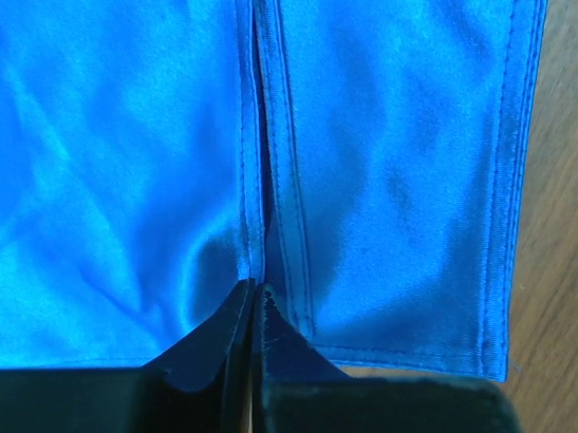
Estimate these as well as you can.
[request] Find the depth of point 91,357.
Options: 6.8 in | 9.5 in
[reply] 6.8 in
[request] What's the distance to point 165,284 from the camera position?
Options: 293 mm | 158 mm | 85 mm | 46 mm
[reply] 158 mm
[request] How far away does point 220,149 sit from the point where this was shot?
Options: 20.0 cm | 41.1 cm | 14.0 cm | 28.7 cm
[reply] 14.0 cm
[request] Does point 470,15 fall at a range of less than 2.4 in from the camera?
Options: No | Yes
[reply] No
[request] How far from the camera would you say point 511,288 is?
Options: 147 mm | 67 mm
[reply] 147 mm
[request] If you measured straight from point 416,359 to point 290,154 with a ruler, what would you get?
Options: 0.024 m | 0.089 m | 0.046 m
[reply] 0.089 m
